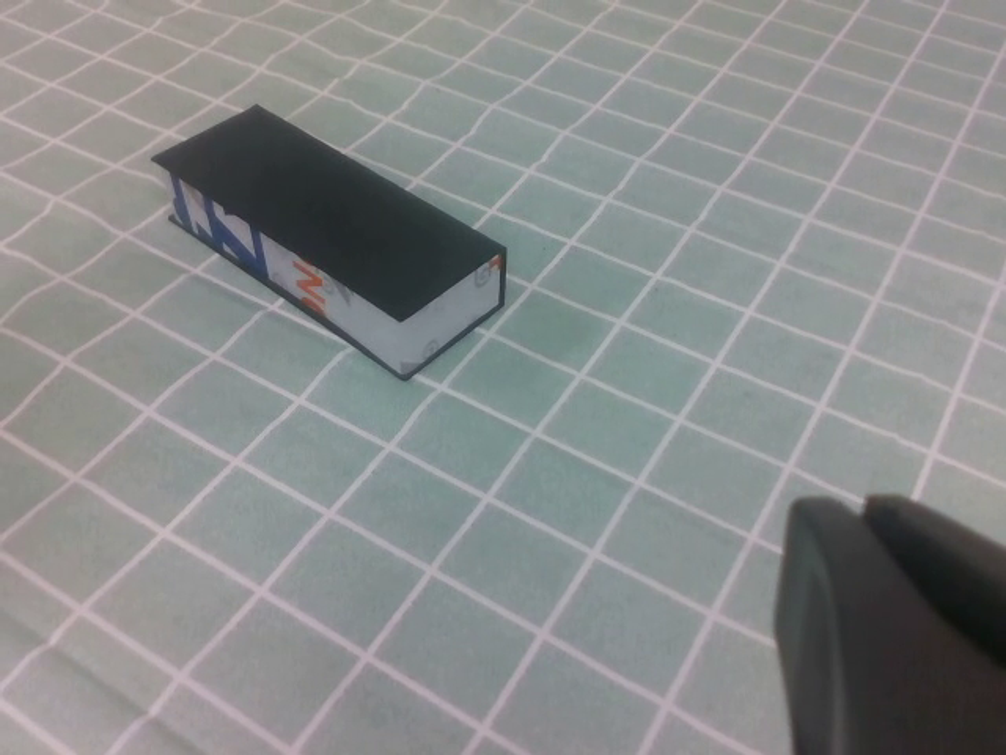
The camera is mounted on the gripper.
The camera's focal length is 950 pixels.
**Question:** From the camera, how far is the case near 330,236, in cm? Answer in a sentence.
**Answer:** The range from the camera to the case near 330,236 is 43 centimetres.

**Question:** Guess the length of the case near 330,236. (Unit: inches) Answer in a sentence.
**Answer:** The physical length of the case near 330,236 comes to roughly 7 inches.

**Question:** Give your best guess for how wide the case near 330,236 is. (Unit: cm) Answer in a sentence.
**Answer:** From the image, the width of the case near 330,236 is estimated at 8 centimetres.

